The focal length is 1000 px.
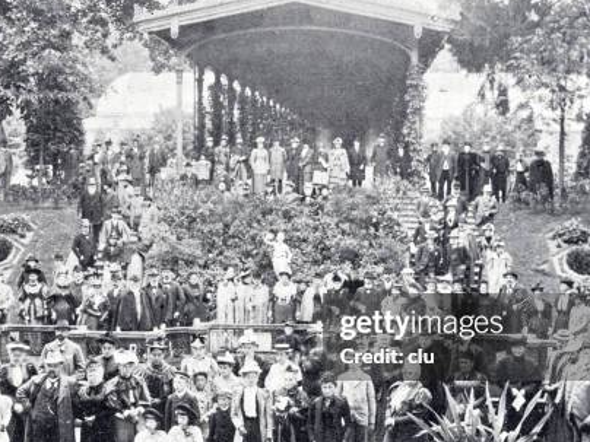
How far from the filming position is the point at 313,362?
9.55 m

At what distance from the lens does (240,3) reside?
18.5 metres

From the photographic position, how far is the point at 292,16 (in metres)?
19.8

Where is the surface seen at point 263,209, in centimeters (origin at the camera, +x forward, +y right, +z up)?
(1651, -52, 19)

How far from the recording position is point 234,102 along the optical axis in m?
25.7

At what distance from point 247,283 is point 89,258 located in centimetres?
352

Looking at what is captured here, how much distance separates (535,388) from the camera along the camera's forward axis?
10058 mm

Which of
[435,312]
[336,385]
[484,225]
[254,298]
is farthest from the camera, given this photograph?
[484,225]

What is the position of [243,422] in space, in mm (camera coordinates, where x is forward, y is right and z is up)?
(9165, -474, -1843)

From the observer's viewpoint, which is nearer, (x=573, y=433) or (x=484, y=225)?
(x=573, y=433)

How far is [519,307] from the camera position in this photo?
11605mm

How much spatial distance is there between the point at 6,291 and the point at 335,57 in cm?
1309

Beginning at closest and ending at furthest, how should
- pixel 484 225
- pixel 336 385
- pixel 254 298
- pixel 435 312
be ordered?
pixel 336 385 < pixel 435 312 < pixel 254 298 < pixel 484 225

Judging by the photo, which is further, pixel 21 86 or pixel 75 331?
pixel 21 86

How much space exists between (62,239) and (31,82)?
290cm

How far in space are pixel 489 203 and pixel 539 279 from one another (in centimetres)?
201

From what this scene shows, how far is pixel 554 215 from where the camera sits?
1819cm

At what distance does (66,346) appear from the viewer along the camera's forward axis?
10.3m

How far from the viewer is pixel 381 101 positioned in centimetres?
2812

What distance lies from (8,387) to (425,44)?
1312 centimetres

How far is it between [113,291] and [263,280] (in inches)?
96.4

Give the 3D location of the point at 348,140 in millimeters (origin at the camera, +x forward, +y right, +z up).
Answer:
(28695, 1510, 2283)
